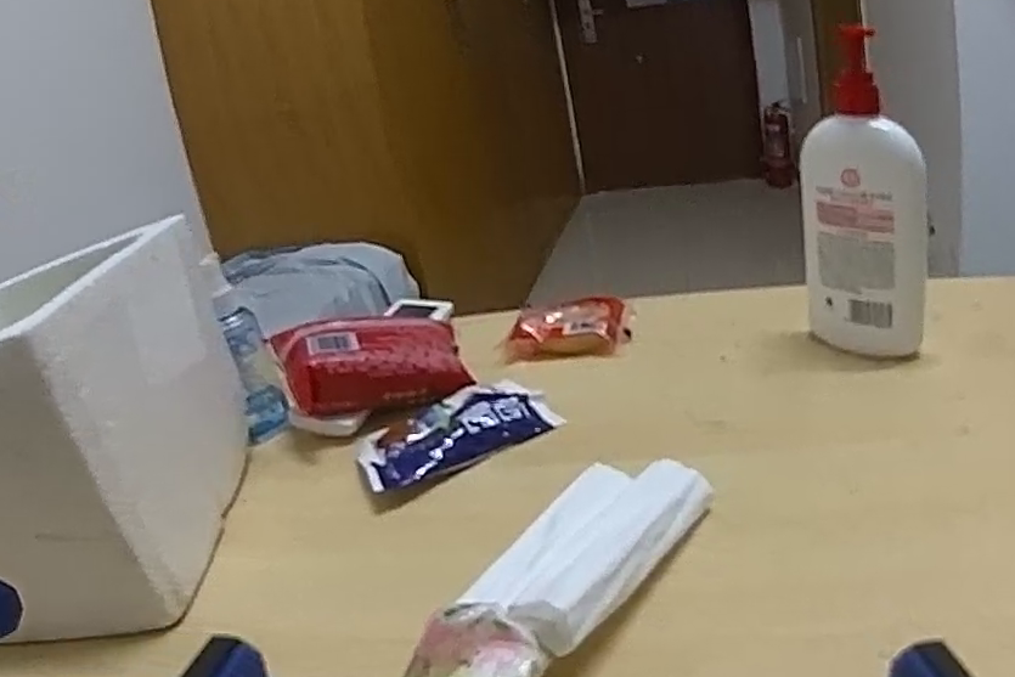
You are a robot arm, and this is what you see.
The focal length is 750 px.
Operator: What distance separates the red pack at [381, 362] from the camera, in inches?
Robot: ~17.2 in
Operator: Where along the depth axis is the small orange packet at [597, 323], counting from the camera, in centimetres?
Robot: ~49.8 cm
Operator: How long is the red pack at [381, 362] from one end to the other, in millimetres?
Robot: ~111 mm
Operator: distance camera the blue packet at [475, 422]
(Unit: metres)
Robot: ~0.407 m
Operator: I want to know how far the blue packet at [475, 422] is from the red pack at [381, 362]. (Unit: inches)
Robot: ~3.1 in
